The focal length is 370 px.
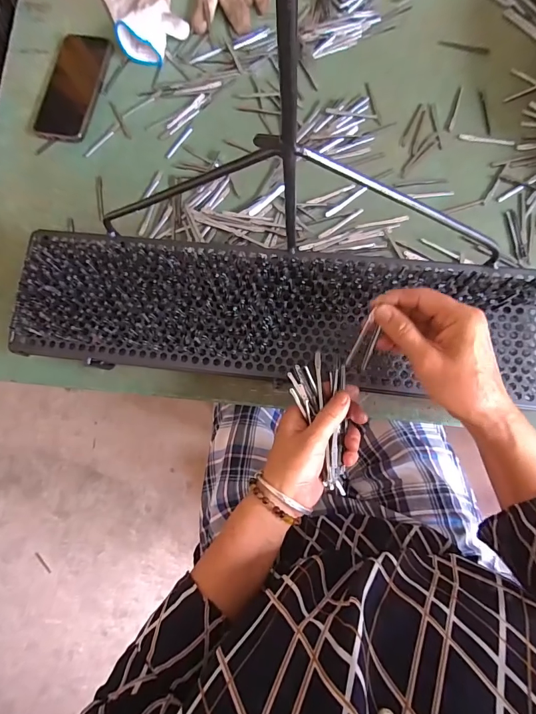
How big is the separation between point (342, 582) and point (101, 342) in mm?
334

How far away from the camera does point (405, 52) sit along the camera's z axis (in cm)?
50.8

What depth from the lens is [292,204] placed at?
324 millimetres

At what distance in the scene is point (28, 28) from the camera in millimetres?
568

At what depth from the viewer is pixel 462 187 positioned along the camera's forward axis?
47.5cm

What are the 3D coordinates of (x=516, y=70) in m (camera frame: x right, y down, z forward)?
(0.330, -0.380, 0.492)

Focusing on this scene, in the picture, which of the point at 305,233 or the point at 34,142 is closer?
the point at 305,233

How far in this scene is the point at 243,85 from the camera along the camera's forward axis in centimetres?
51.8

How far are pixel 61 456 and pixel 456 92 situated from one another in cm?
122.8

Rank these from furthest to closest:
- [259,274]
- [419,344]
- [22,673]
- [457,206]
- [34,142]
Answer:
[22,673], [34,142], [457,206], [259,274], [419,344]

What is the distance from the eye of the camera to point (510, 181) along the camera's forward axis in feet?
1.54

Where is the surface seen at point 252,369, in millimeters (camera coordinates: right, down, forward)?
(-17, 13, 392)

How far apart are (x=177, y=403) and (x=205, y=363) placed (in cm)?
71.5

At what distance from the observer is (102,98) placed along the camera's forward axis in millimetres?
534

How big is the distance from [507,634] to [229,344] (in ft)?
1.04

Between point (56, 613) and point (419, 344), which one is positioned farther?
point (56, 613)

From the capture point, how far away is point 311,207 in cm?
48.4

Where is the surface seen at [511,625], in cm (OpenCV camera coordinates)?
(16.3, 18.1, 24.9)

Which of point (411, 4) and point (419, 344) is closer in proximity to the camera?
point (419, 344)

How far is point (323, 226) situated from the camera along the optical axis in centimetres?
48.0

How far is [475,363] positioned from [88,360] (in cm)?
37.8

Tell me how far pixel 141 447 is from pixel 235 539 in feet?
2.76

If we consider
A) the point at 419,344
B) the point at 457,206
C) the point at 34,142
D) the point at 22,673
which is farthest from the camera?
the point at 22,673
